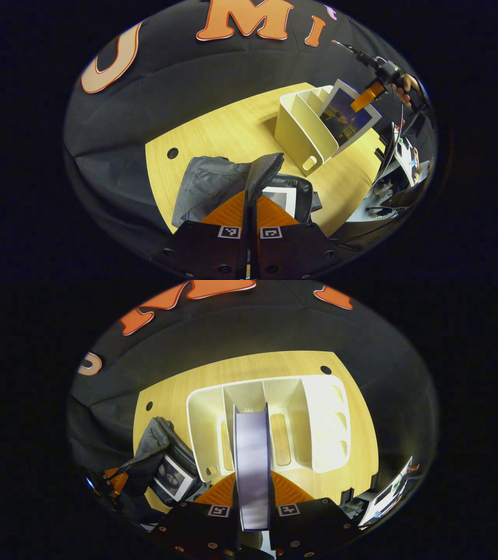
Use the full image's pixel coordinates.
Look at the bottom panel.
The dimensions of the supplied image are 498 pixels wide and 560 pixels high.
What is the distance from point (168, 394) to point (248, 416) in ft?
1.767

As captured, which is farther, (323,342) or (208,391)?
(323,342)

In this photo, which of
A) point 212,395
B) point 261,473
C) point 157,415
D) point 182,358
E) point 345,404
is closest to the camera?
point 261,473

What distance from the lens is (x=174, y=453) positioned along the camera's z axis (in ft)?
1.230

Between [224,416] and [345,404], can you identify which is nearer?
[345,404]

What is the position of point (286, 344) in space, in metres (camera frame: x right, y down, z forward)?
(0.140, -0.344, 0.373)

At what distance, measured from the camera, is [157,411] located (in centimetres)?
47.1

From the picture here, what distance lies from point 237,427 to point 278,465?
267mm

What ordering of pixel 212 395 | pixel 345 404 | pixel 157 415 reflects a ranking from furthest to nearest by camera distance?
1. pixel 157 415
2. pixel 212 395
3. pixel 345 404

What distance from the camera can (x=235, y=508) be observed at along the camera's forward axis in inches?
2.74

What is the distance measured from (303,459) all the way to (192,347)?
519 mm

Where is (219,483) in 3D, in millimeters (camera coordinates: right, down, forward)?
(-31, 71, 112)

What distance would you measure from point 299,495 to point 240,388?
238 millimetres

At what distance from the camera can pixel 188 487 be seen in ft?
1.058

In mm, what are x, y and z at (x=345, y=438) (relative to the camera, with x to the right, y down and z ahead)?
(201, 34, 202)

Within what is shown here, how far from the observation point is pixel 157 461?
31.1cm

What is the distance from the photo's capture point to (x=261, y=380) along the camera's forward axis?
0.754ft

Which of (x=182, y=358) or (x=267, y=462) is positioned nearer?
(x=267, y=462)

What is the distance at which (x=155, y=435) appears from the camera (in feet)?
1.274

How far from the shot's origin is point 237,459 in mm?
126

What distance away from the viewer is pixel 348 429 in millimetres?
200

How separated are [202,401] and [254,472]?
9.22 inches

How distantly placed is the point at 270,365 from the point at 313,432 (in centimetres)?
35.2
